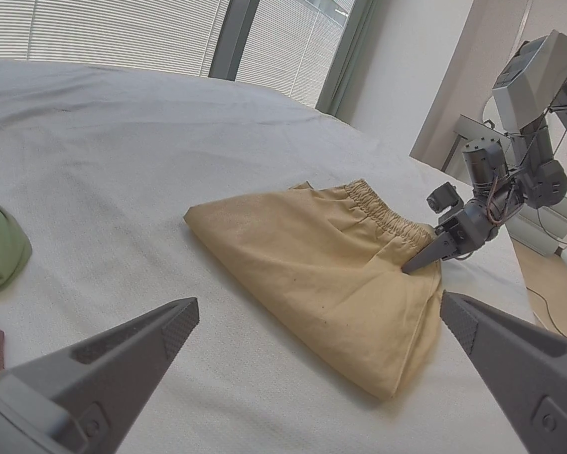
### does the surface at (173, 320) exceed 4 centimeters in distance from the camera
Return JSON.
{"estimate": true}

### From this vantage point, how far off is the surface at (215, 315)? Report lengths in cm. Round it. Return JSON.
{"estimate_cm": 21}

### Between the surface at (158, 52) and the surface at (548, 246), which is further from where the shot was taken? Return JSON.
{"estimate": "surface at (548, 246)"}

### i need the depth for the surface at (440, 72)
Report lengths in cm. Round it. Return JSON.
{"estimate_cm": 148}

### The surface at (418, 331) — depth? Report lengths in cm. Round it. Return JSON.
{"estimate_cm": 22}

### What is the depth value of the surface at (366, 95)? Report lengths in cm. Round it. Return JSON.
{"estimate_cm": 184}

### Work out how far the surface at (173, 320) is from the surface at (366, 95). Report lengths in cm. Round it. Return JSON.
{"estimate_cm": 219}

